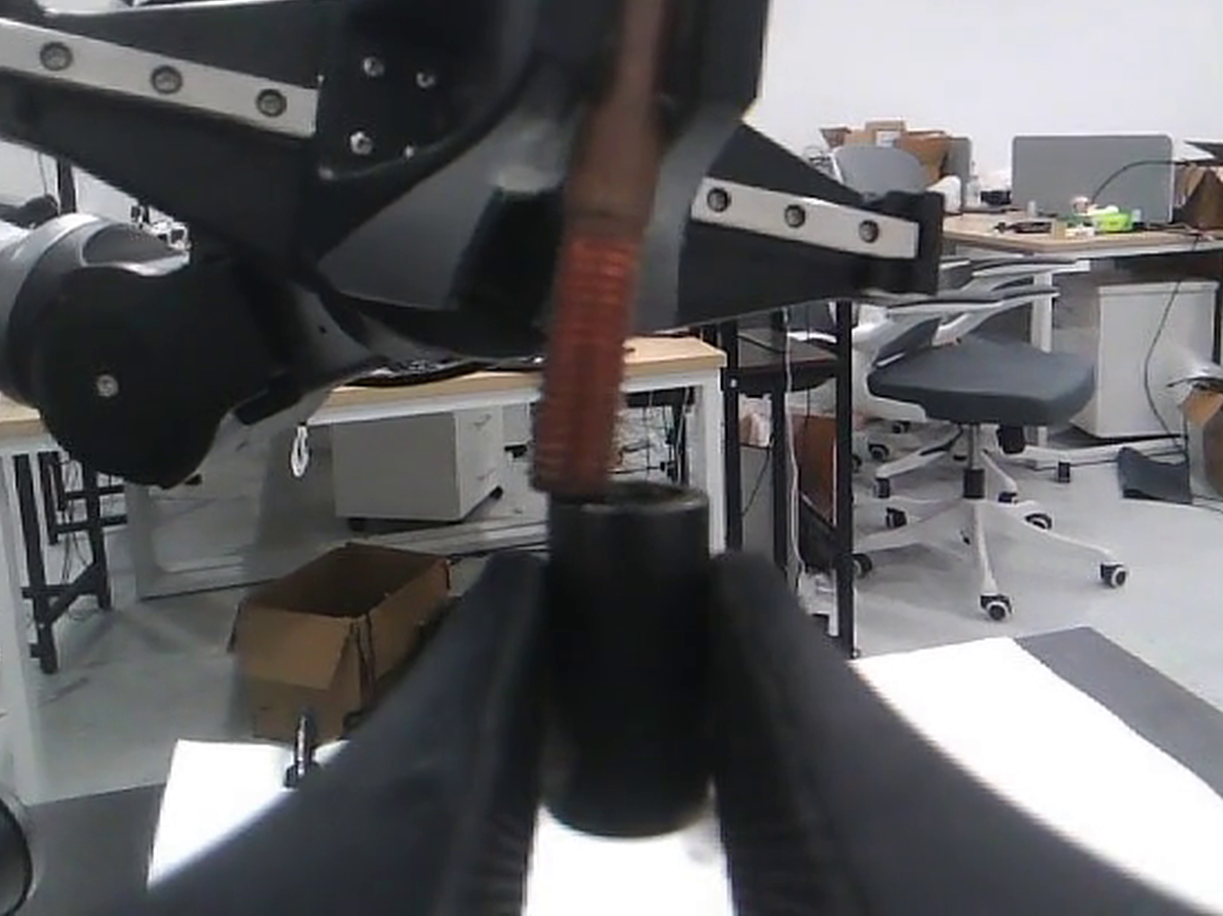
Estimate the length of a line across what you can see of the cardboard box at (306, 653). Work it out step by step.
Real span ≈ 42.1 cm
Opposite edges: (254, 718), (391, 549)
Apparent span = sqrt((391 - 254)^2 + (718 - 549)^2) = 218 px
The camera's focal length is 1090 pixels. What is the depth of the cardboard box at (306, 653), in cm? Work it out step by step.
Depth = focal length * real span / apparent span = 1090 * 42.1 / 218 = 210.5 cm
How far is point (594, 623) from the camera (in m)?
0.107
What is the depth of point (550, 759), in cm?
10.9
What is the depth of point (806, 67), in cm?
463.9
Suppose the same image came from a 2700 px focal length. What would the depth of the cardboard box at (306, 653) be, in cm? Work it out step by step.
Depth = focal length * real span / apparent span = 2700 * 42.1 / 218 = 521.4 cm
